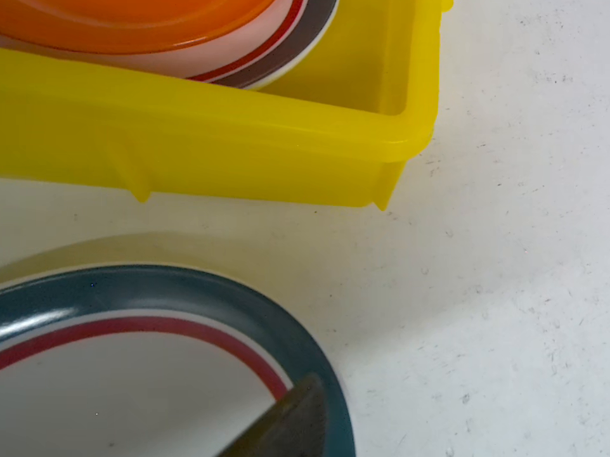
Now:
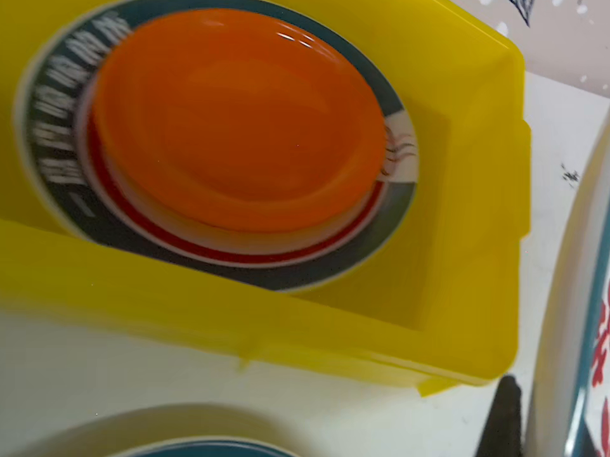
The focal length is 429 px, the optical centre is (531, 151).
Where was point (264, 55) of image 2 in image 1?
out of view
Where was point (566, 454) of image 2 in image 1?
moved
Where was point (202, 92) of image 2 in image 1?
out of view
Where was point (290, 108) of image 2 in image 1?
out of view
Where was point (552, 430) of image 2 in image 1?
moved
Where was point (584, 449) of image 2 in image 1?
on the gripper
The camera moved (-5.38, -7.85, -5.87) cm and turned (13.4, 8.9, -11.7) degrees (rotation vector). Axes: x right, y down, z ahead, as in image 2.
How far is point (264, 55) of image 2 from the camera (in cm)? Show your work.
In image 1: out of view, so can't triangulate
Depth by eye ≈ 28.4 cm
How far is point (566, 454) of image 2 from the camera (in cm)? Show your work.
In image 1: it moved, so can't triangulate
Depth by eye ≈ 6.5 cm
